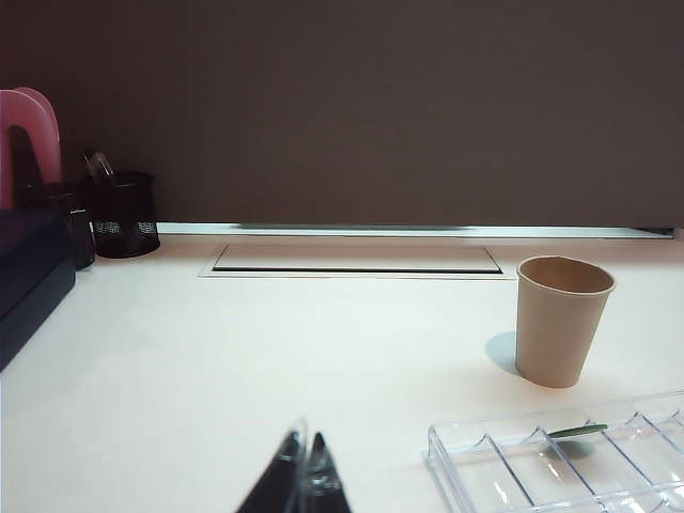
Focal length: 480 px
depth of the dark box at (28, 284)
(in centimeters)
Depth: 44.9 centimeters.

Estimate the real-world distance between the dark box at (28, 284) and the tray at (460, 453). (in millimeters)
Straight line: 404 millimeters.

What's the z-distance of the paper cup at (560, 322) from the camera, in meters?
Around 0.370 meters.

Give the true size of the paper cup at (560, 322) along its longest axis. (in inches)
I'd guess 4.3 inches.

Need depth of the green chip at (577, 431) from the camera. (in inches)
12.5 inches from the camera.

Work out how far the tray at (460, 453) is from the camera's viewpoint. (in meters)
0.328 meters.

